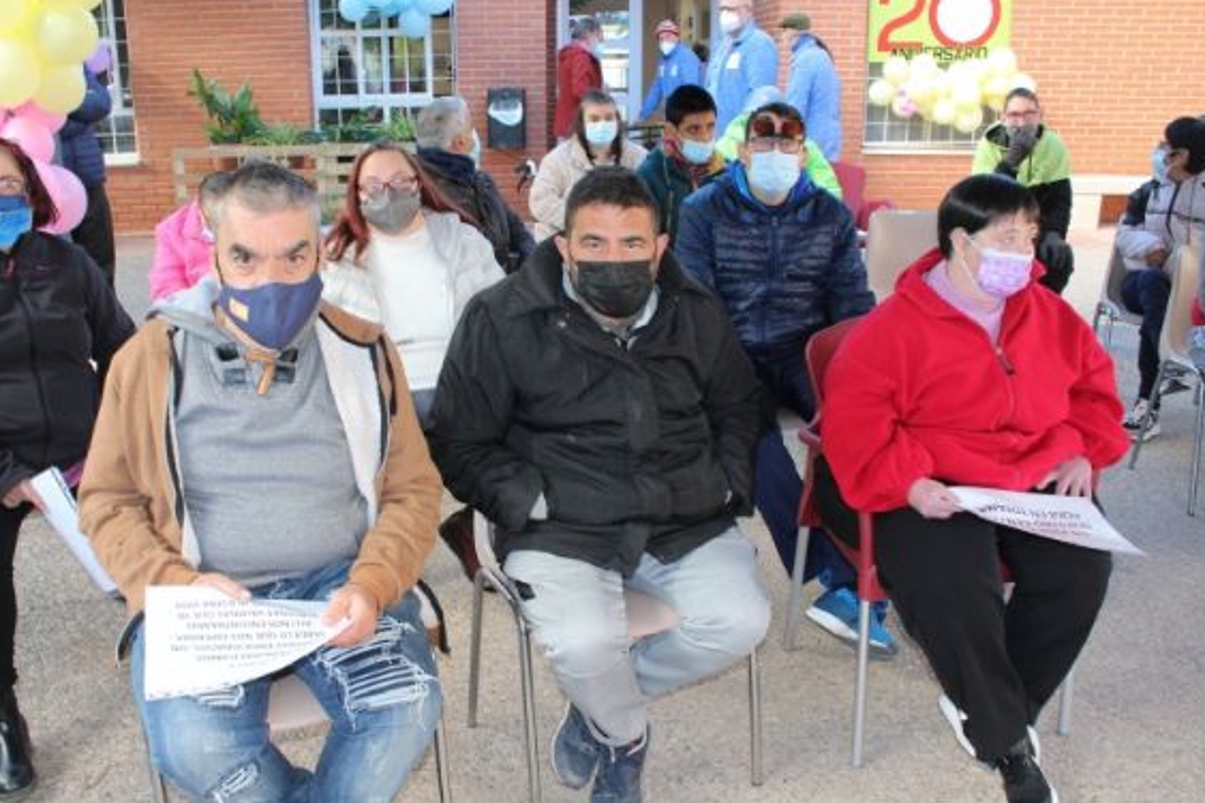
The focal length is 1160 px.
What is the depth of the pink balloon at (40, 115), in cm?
437.9
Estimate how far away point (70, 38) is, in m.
4.309
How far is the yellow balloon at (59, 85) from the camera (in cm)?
439.5
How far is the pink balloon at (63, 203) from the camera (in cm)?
393.1
